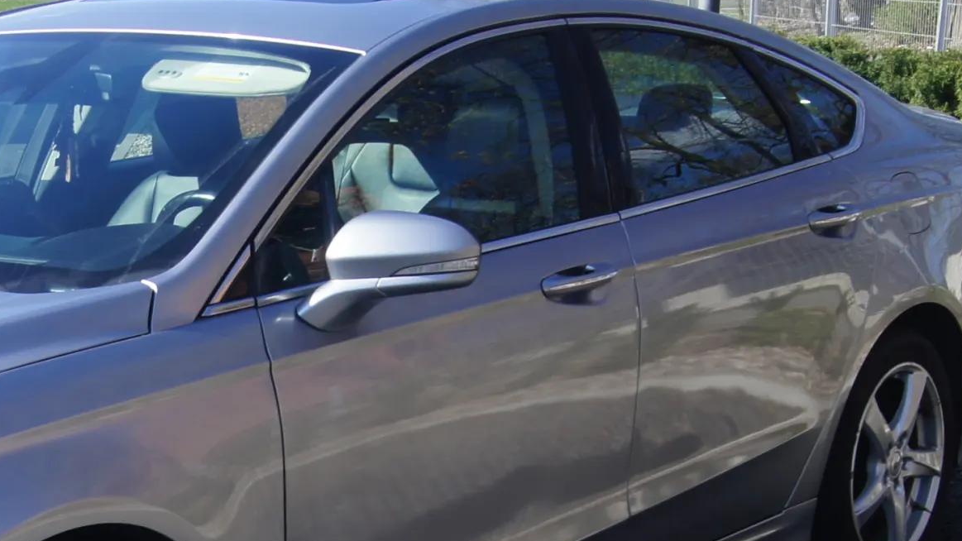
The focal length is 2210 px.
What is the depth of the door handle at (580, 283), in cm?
426.1
